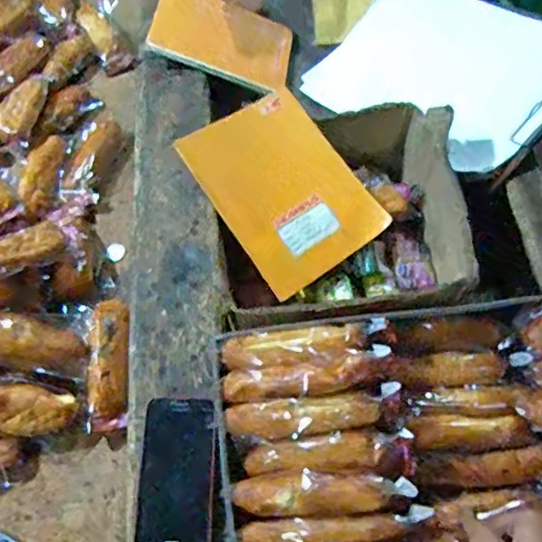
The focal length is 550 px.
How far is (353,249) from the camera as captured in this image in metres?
0.629

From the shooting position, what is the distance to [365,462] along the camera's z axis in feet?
1.516

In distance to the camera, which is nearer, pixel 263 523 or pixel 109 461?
pixel 263 523

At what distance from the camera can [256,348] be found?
50.5 cm

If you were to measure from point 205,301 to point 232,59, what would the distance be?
436mm

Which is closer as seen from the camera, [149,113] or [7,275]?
[7,275]

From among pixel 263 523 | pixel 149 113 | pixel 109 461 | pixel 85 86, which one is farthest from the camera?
pixel 85 86

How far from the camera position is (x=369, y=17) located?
2.760 ft

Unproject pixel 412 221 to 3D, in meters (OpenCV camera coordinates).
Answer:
(0.172, -0.061, 0.678)

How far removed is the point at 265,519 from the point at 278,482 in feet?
0.101

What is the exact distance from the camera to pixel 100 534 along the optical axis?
0.574 metres

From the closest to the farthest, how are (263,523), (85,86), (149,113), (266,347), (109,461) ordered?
(263,523) → (266,347) → (109,461) → (149,113) → (85,86)

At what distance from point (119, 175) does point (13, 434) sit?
1.227ft

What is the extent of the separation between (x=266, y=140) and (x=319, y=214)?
0.353ft

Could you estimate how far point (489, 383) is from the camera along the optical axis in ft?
1.623

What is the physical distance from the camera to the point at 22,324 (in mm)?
615

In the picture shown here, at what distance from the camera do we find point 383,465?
0.467 metres

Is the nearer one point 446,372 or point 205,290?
point 446,372

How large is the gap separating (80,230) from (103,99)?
0.242m

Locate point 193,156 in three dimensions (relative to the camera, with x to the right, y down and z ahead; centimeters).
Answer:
(-8.6, -12.8, 60.9)

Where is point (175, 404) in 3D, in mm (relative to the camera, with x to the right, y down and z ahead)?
(-97, 136, 556)

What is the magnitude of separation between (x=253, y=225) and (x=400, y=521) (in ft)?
1.071

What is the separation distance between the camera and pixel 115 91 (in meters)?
0.857
